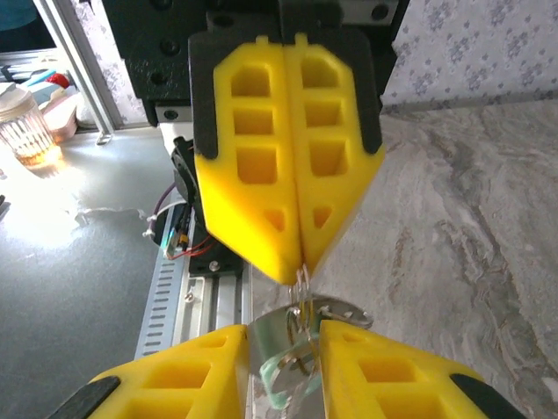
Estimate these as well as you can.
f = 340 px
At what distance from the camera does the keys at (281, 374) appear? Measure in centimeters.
9.5 cm, roughly.
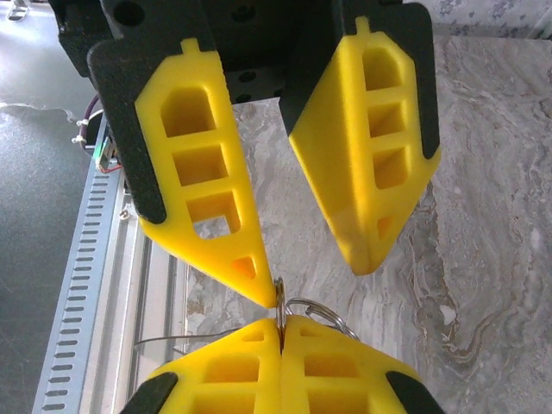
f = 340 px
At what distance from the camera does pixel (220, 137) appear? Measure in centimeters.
7.6 cm, roughly.
